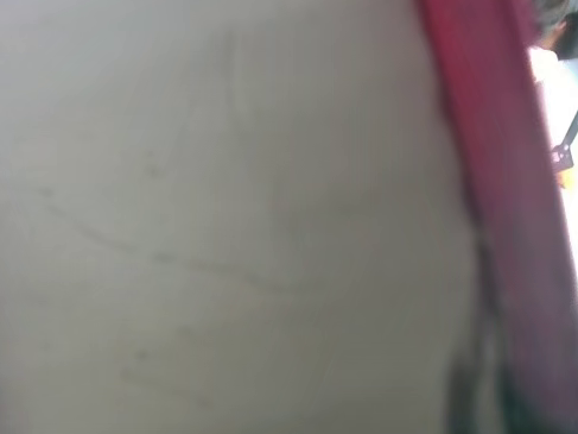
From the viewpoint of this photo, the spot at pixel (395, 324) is 12 cm away.
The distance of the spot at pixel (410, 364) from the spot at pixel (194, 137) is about 8 cm.
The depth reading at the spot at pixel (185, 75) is 10 cm.
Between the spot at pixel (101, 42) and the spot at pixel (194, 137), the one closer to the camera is the spot at pixel (101, 42).
